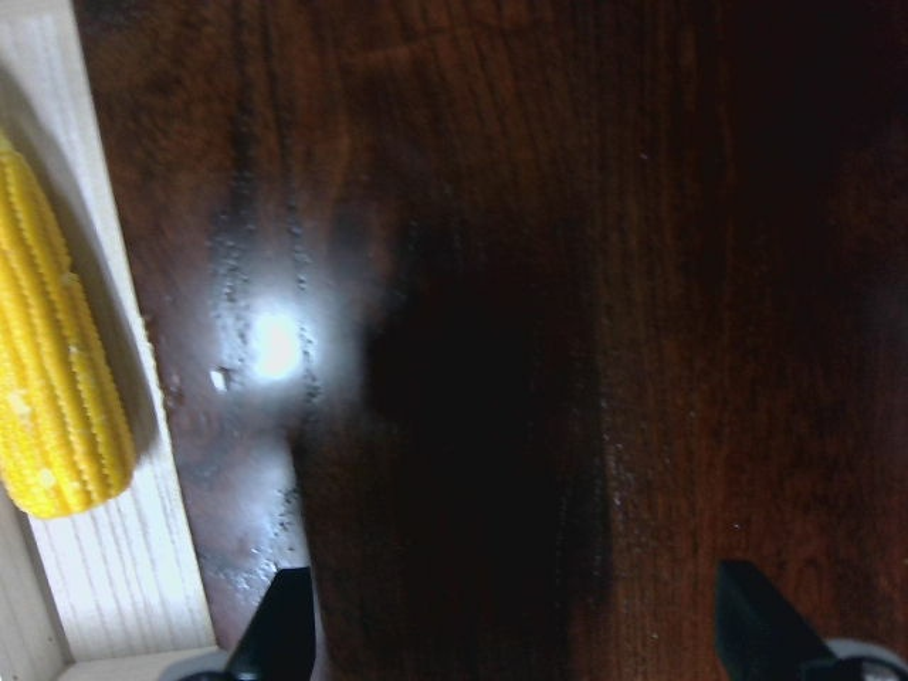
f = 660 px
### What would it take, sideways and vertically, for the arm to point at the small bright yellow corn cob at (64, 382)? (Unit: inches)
Left 6.8 in and up 1.2 in.

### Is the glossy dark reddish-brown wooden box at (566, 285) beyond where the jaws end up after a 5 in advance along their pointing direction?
No.

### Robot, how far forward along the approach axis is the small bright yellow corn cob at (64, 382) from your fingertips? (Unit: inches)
4.2 in.

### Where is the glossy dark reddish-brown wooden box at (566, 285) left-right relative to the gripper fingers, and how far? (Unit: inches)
Right 0.9 in.

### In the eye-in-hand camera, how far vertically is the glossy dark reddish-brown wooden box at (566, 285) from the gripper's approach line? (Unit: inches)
Up 2.7 in.

